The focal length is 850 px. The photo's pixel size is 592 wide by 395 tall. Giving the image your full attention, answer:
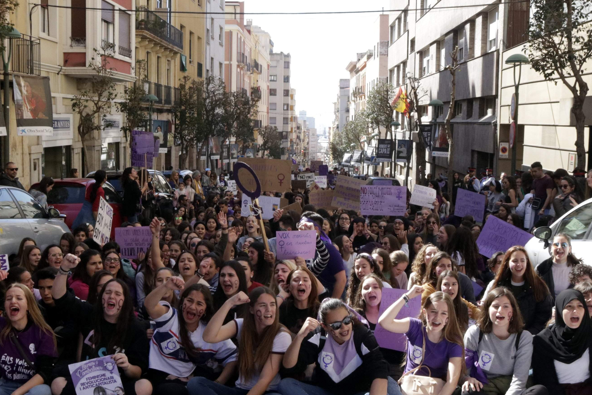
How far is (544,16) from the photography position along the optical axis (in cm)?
1944

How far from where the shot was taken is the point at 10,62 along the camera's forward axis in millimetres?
23030

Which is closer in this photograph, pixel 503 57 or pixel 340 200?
pixel 340 200

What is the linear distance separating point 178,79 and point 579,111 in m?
35.5

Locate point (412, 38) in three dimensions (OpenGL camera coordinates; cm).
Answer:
(808, 1096, -5915)

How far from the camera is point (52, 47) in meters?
28.6

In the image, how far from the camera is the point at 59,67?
95.0 feet

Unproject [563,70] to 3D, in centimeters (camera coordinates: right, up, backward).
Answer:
(711, 336, -2271)

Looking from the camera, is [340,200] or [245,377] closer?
[245,377]

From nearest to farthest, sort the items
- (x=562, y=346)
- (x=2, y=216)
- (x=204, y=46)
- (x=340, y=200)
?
(x=562, y=346), (x=2, y=216), (x=340, y=200), (x=204, y=46)

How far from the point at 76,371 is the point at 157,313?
786 millimetres

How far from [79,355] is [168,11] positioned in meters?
26.3

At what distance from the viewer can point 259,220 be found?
11.8 m

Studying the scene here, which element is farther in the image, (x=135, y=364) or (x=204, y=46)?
(x=204, y=46)

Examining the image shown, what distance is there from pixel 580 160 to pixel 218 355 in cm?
1455

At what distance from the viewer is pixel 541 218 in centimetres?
1433

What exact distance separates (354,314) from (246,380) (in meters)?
1.00

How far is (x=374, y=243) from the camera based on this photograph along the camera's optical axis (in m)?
10.8

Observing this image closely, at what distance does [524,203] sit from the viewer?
15.2 metres

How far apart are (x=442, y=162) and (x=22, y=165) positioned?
26896 millimetres

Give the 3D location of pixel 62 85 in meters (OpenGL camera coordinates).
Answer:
(-8.05, 3.84, -29.40)

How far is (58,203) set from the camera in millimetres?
17130

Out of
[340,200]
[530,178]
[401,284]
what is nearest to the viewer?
[401,284]
